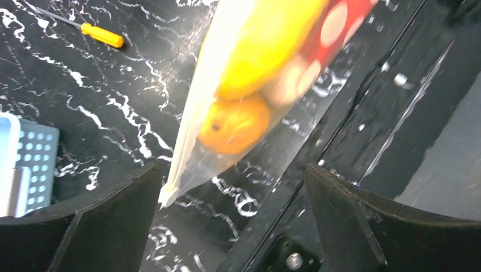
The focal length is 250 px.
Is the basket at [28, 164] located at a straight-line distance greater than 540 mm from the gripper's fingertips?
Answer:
no
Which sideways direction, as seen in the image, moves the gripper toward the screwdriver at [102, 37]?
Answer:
left
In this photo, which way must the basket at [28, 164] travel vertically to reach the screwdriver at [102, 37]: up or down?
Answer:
up
